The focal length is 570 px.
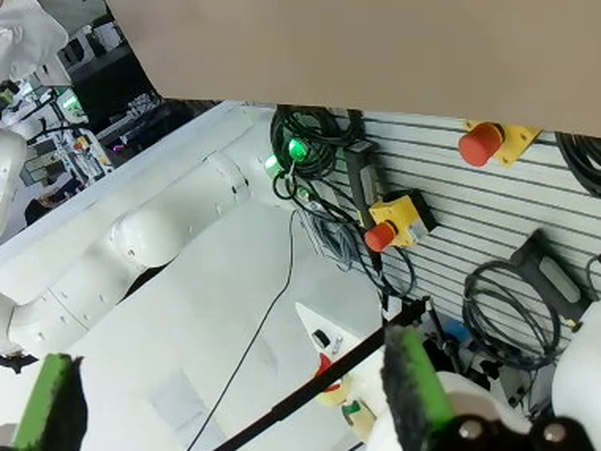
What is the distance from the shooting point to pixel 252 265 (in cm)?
219.9

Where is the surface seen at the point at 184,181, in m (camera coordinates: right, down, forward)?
(-0.214, -0.081, 1.028)

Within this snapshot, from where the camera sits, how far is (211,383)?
224.7 cm

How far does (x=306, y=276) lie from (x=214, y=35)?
5.407 feet

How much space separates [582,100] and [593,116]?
0.047 ft

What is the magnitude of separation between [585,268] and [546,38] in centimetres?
38.6

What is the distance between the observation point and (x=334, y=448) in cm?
259.7

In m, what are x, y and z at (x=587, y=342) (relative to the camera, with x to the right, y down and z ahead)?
(0.226, 0.092, 0.400)

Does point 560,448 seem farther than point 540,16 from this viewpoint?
No

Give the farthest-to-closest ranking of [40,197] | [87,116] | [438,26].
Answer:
[40,197]
[87,116]
[438,26]

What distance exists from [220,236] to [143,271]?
1.12 metres

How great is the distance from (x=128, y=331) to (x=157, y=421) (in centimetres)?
43.4

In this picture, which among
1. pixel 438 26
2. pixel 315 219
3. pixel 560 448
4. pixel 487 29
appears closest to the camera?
pixel 560 448

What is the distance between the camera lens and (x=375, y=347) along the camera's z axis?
2.659ft

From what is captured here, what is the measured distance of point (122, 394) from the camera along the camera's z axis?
206.3 centimetres

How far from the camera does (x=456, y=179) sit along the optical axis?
0.79 m

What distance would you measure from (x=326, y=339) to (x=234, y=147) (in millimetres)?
530

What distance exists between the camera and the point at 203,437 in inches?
90.50

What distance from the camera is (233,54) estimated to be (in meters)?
0.77

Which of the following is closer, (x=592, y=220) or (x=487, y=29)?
(x=487, y=29)

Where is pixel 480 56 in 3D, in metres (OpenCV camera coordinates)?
(0.149, -0.136, 0.437)

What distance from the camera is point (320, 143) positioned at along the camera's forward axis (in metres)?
0.96

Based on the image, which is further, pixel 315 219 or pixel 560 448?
pixel 315 219
